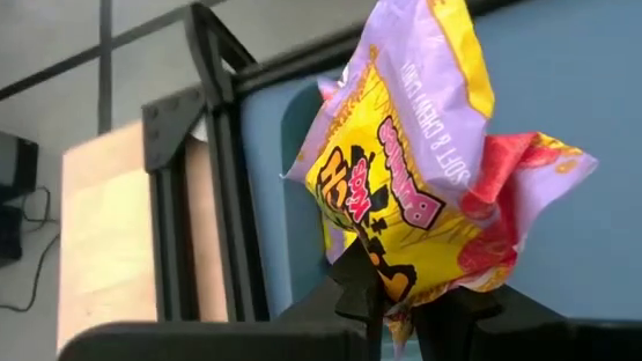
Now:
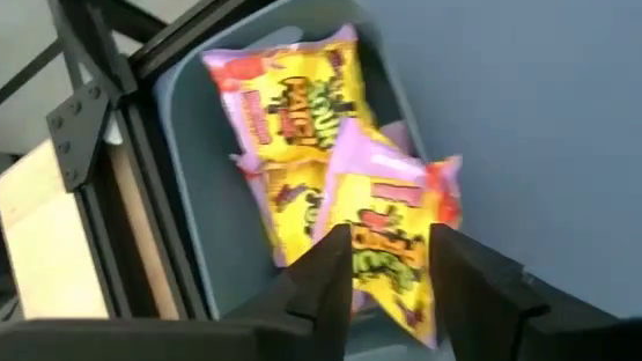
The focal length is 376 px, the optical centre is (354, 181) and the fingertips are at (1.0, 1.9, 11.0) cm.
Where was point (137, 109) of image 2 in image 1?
[227, 117]
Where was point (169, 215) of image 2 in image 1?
[236, 209]
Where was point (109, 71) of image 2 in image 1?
[215, 81]
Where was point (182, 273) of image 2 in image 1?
[237, 260]
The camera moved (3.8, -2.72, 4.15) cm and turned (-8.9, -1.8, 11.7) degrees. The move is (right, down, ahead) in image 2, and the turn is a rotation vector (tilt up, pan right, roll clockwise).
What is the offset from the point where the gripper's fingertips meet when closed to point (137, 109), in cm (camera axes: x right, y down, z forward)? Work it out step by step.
In image 1: (227, 117)
Lens distortion: small
Without the rotation = (227, 117) rotated by (8.9, 1.8, -11.7) degrees = (219, 83)
Shift in x = 219 - 137 = 82 px
Pixels from centre = 219 - 354 = -135 px
Depth = (focal length * move right - pixels from centre * move ahead) / shift = (376 * 3.8 - (-135) * 4.15) / 82 = (1428.8 - (-560.25)) / 82 = 1989.05 / 82 = 24.3 cm
Right of the camera: about -14.2 cm
Down from the camera: about -4.7 cm
Offset = (right, down, depth) - fingertips = (-14.2, -4.7, 24.3) - (1.0, 1.9, 11.0) = (-15.2, -6.6, 13.3) cm
Between the fingers? no
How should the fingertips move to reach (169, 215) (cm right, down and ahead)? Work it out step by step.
In image 1: (236, 209)
Lens distortion: small
Without the rotation = (236, 209) rotated by (8.9, 1.8, -11.7) degrees = (251, 173)
Shift in x = 251 - 169 = 82 px
Pixels from centre = 251 - 354 = -103 px
Depth = (focal length * move right - pixels from centre * move ahead) / shift = (376 * 3.8 - (-103) * 4.15) / 82 = (1428.8 - (-427.45)) / 82 = 1856.25 / 82 = 22.6 cm
Right of the camera = (x - centre x) * depth / focal length = (169 - 354) * 22.6 / 376 = -11.1 cm
Down from the camera = (y - centre y) * depth / focal length = (215 - 181) * 22.6 / 376 = 2.0 cm
Offset = (right, down, depth) - fingertips = (-11.1, 2.0, 22.6) - (1.0, 1.9, 11.0) = (-12.1, 0.1, 11.6) cm
Between the fingers? no
